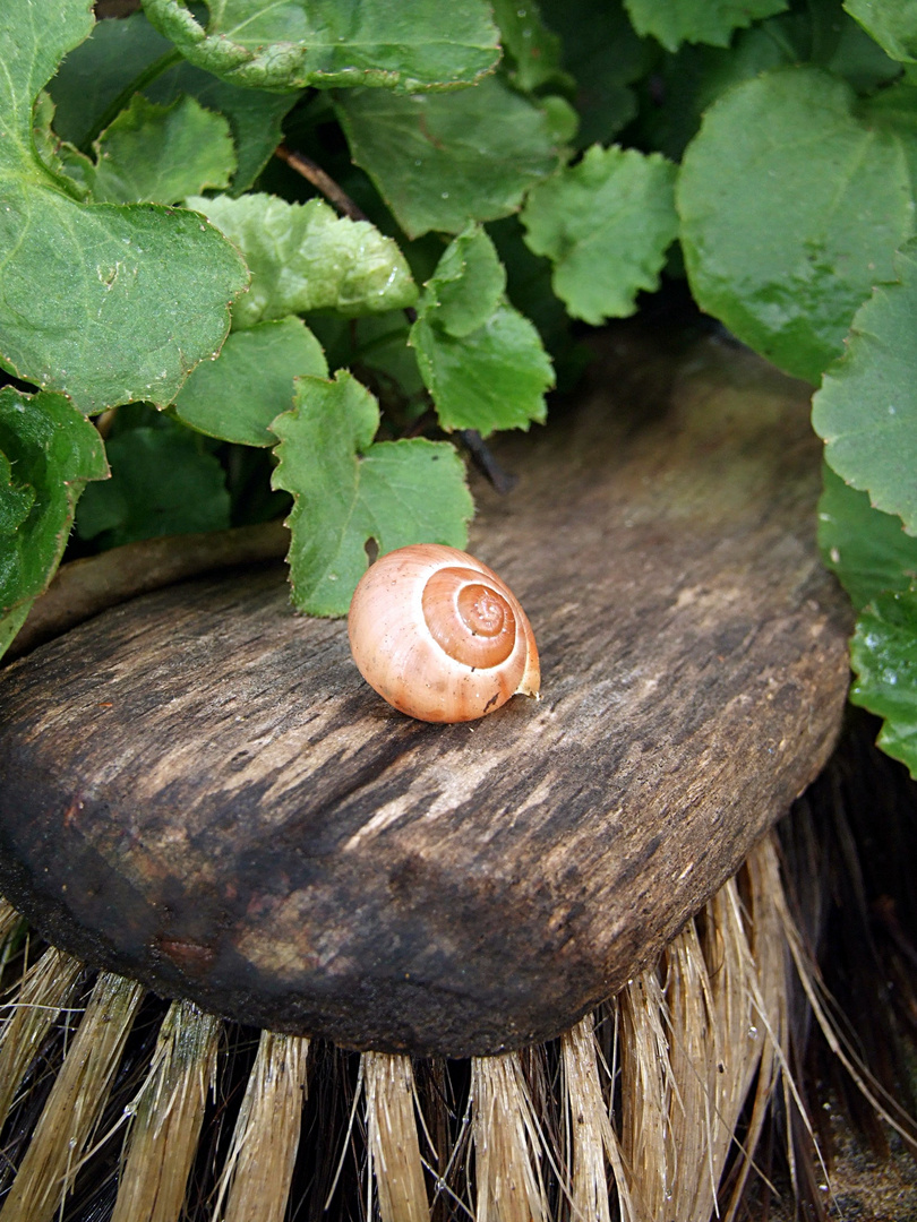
Nearer to camera: the round green leaf near (447,152), or the snail shell near (442,635)? the snail shell
quick q: the green leaf near (162,83) under 40 centimeters from the cam? yes
Is the spot at (603,644) or the spot at (345,978) the nearer one? the spot at (345,978)
distance the round green leaf near (447,152) and the spot at (345,978) approximately 11.4 centimeters
Would you say the spot at (160,302) sits under 9.8 centimeters away from the camera? no
